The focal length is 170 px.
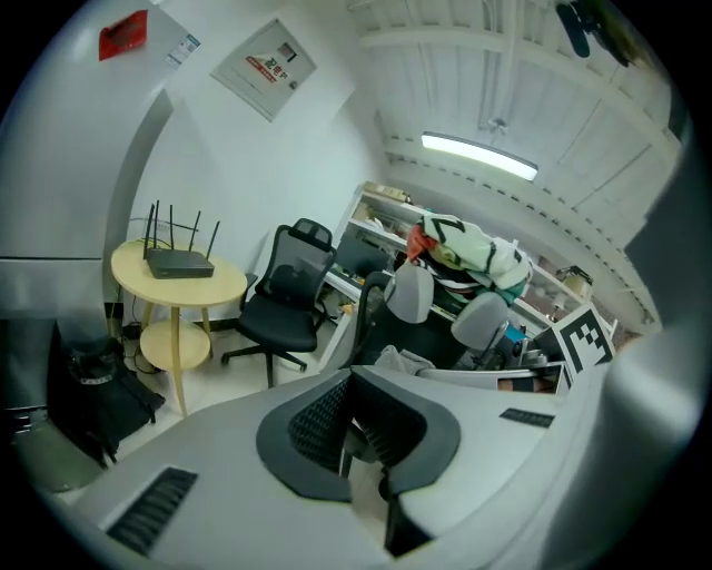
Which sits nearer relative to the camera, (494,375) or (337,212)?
(494,375)

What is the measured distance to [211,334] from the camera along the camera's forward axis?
1085 millimetres

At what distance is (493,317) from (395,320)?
12.34 inches

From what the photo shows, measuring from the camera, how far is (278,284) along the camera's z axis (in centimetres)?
123.6

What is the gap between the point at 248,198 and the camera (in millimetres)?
964

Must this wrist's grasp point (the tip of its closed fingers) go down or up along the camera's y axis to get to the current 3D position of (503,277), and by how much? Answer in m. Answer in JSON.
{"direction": "up", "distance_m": 0.056}

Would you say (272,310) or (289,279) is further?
(289,279)

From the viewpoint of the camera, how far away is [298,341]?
94.2cm

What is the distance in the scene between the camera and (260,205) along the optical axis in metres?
1.067

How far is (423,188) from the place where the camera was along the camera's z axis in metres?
2.551

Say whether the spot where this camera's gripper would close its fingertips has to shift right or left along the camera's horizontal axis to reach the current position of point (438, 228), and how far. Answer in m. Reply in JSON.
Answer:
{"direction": "right", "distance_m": 0.170}

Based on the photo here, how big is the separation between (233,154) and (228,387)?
1444 millimetres

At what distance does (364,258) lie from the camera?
189.7 centimetres

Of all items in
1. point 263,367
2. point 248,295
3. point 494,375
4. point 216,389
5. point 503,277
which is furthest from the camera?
point 248,295

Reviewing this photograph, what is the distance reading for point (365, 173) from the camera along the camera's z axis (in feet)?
7.309

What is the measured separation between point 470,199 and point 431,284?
112.18 inches

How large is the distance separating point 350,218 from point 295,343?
184.4 cm

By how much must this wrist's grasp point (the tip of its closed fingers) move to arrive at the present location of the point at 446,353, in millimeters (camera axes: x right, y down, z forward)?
(274, 173, 339)

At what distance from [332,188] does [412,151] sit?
59.90 inches

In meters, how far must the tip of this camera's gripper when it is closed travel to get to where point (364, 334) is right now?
0.543

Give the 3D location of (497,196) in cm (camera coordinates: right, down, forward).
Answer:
(229.0, -132.1, 202.7)

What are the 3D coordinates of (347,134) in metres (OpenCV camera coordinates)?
(-0.073, -1.660, 1.565)

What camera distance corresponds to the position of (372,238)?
2.803 meters

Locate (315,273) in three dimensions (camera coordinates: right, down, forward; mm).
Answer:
(-316, -49, 1348)

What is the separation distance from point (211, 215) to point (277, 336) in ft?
2.764

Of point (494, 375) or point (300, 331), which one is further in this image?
point (300, 331)

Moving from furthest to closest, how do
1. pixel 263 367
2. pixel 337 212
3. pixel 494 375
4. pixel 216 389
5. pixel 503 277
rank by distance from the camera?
pixel 337 212
pixel 263 367
pixel 216 389
pixel 503 277
pixel 494 375
